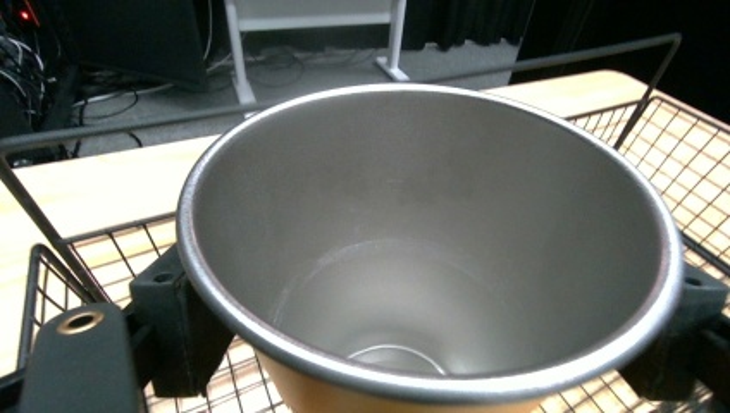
Question: Check whether the distance from the camera to the cup seen at (431, 258) is below 5.7 centimetres. Reply YES or NO.
Answer: NO

Question: How far away from the viewer does the point at (594, 30) sit? I need it in cm. Tell me briefly.
Answer: That's 124.8 centimetres.

Question: Need to know how much deeper the point at (19, 97) is than the point at (0, 190). I need it in cm. Tell me briefly.
Answer: About 86.2 centimetres.

